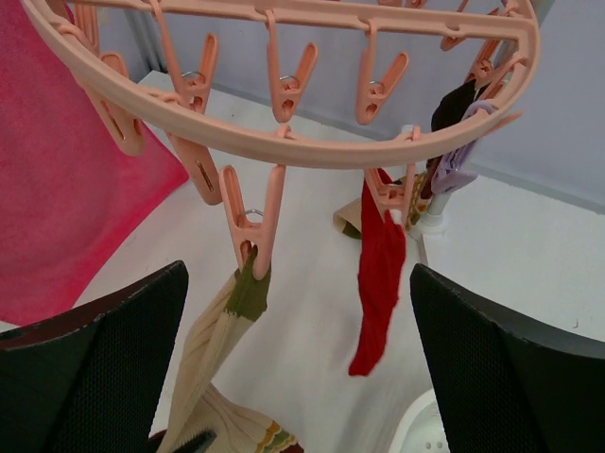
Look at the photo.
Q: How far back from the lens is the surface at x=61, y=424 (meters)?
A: 0.074 m
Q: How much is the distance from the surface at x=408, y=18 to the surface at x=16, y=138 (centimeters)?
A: 36.3 cm
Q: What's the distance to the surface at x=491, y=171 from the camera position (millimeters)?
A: 600 mm
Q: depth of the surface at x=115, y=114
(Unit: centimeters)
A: 18.7 cm
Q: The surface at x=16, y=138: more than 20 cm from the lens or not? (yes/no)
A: Yes
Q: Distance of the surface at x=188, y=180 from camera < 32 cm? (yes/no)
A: No
